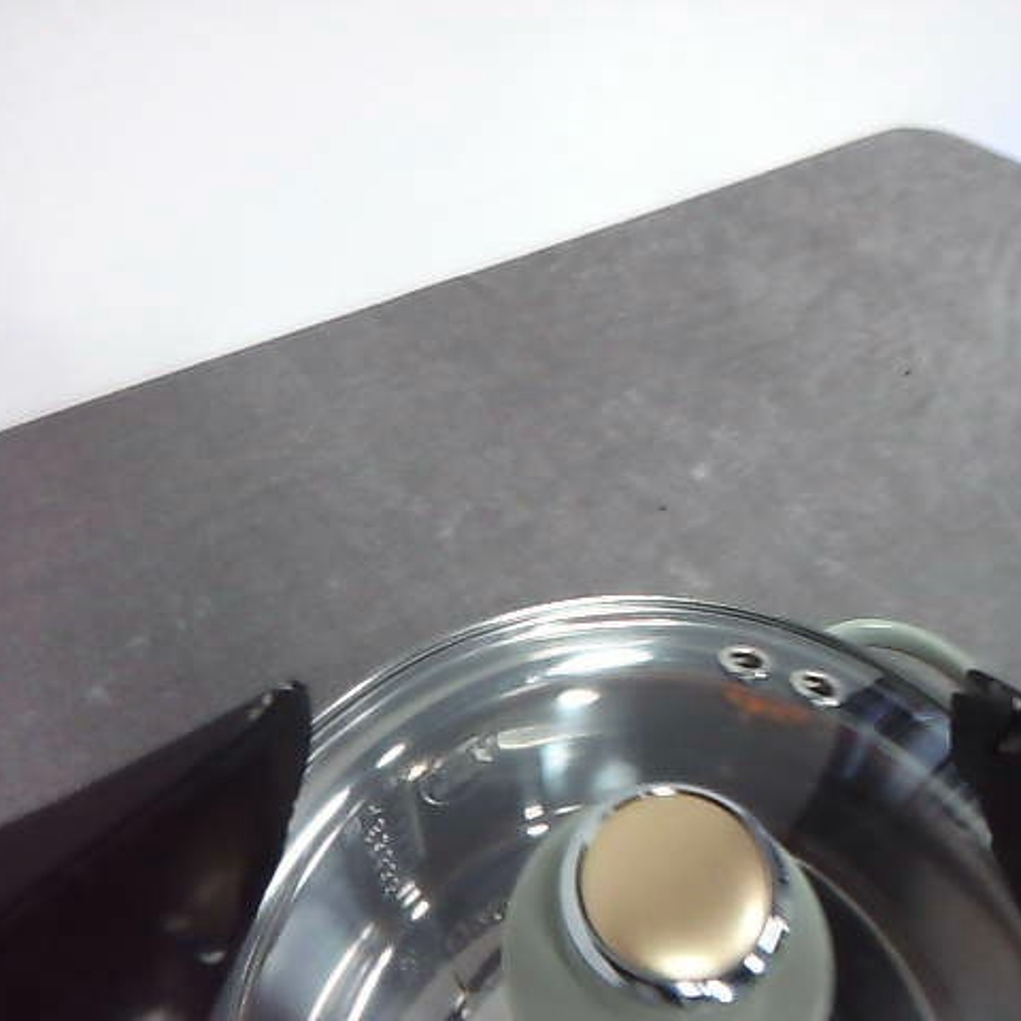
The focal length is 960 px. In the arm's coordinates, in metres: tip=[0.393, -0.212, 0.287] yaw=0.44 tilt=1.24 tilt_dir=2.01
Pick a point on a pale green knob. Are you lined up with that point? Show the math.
Pale green knob: at (673, 892)
Spot straight below the gripper: (629, 993)
Gap right in the picture: about 0.009 m
Gap up in the picture: about 0.018 m
Picture right, in the arm's axes = (cos(yaw), sin(yaw)) = (cos(0.44), sin(0.44)) = (0.905, 0.426)
Picture up, in the arm's axes = (-sin(yaw), cos(yaw)) = (-0.426, 0.905)
Move = gap right * picture right + gap up * picture up = 0.009 * (0.905, 0.426) + 0.018 * (-0.426, 0.905) = (0.000, 0.020) m
New position = tip + move = (0.393, -0.212) + (0.000, 0.020) = (0.393, -0.192) m
Length of the move = sqrt(0.000^2 + 0.020^2) = 0.02000 m
Lined up (within 0.02 m)? 0.02000 >= 0.02, so no
